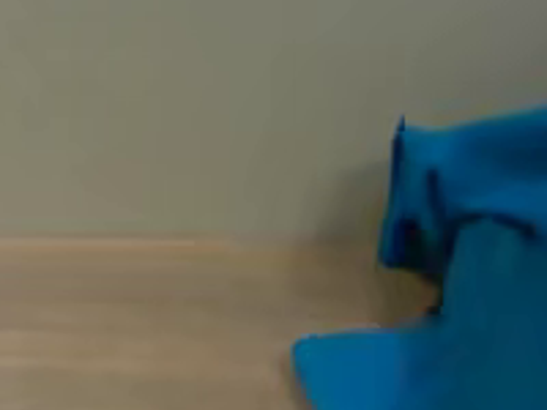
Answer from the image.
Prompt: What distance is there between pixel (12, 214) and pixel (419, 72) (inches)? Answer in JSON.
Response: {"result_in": 11.3}

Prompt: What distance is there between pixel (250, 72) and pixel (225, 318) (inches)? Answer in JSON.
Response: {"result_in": 6.4}

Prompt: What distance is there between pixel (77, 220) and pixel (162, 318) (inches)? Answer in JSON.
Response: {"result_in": 5.5}

